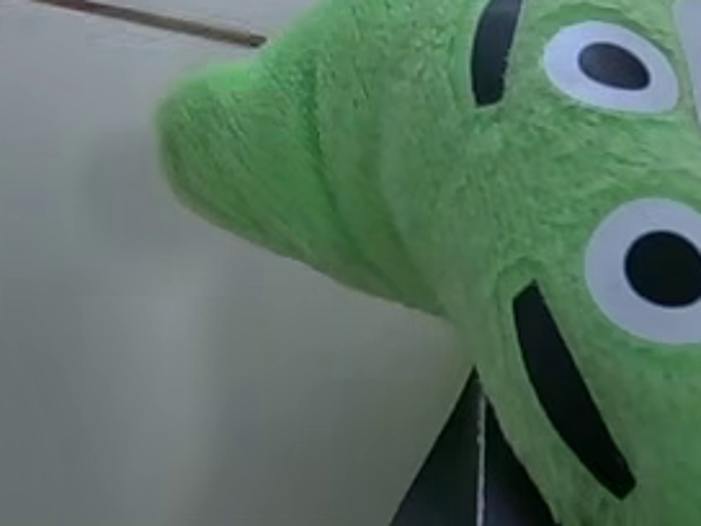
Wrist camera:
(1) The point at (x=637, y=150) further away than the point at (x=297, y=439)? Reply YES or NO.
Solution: NO.
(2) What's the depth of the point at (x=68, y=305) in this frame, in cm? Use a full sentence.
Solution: The distance between the lens and the point at (x=68, y=305) is 11 cm.
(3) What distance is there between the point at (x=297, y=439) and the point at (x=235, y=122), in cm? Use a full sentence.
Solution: A straight line from the point at (x=297, y=439) to the point at (x=235, y=122) would be 3 cm long.
